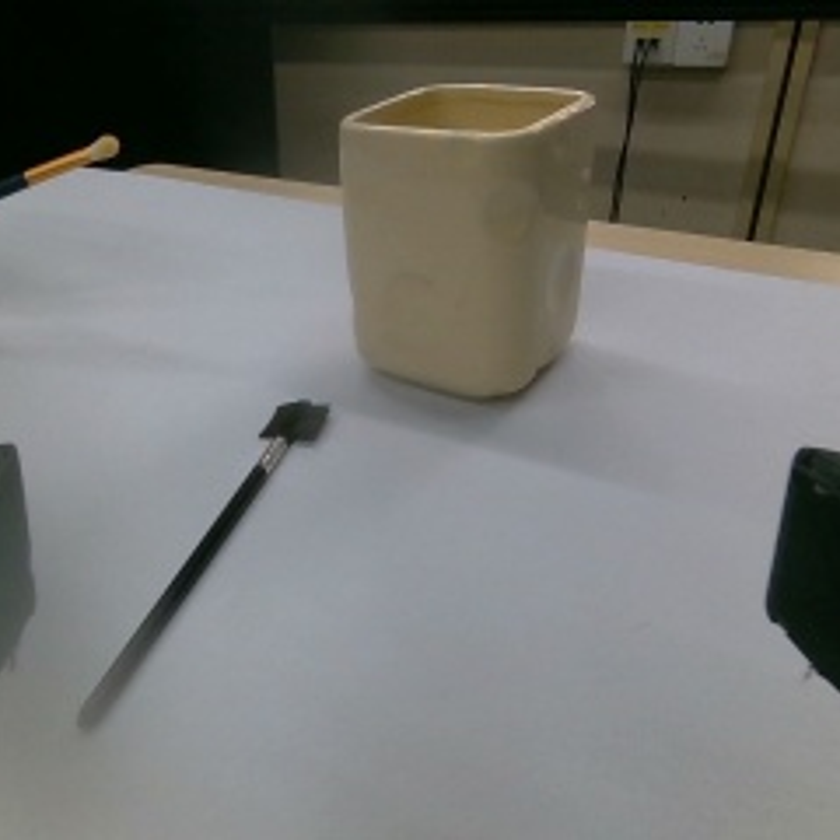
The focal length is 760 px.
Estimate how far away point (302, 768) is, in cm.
18.8
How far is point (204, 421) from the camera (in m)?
0.33
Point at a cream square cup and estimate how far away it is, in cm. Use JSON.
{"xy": [467, 155], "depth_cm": 26.0}
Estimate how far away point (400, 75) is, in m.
1.61
